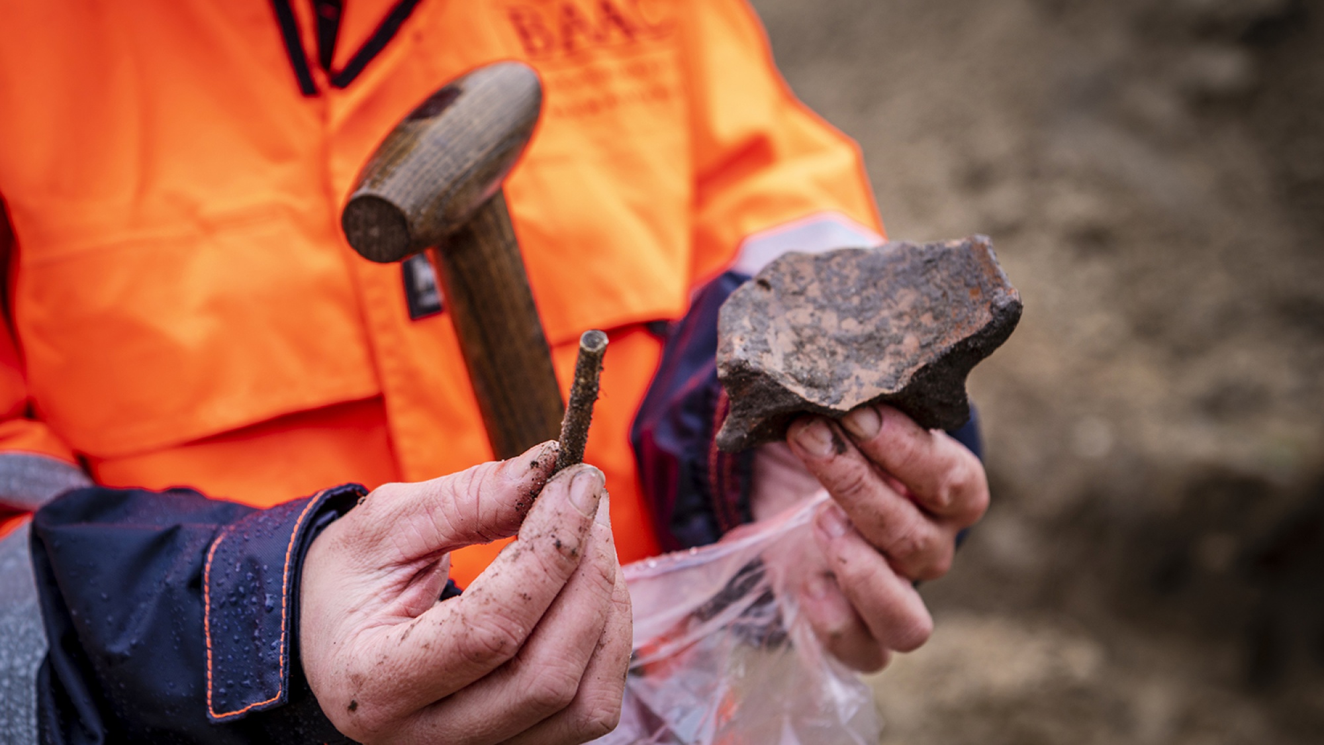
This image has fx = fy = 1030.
A string stretched from the rusty iron nail at x=581, y=399 to the wooden hammer handle at x=500, y=333 would measure 152 mm.
The wooden hammer handle at x=500, y=333 sits 538 mm from the camera.
The pottery shard at x=860, y=334 has a depth from the camera of 515 mm.
In this photo, of the navy blue sleeve cuff at x=175, y=618 and the rusty iron nail at x=581, y=399, the one closer to the camera is the rusty iron nail.
Between point x=659, y=288 and the navy blue sleeve cuff at x=175, y=618, the distance is 319 mm.
The camera is separated from point x=659, y=288 by 631 mm.
Between the pottery shard at x=860, y=334 and point x=653, y=574, the distance is 184 mm.
